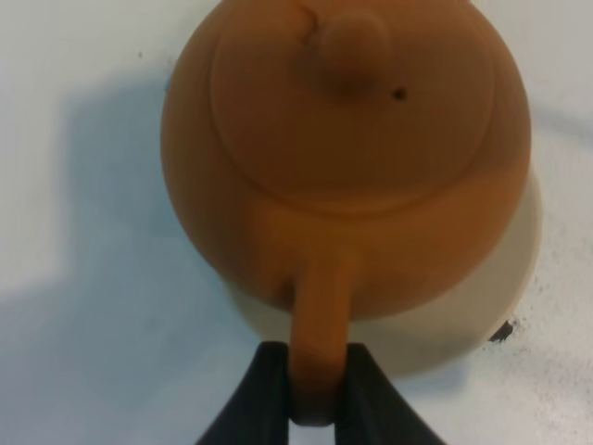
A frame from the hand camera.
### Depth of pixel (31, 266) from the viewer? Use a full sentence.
The depth of pixel (31, 266) is 21.2 cm.

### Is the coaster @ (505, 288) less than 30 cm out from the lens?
Yes

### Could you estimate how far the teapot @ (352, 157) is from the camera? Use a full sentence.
Along the camera's viewing axis, the teapot @ (352, 157) is 11.2 cm out.

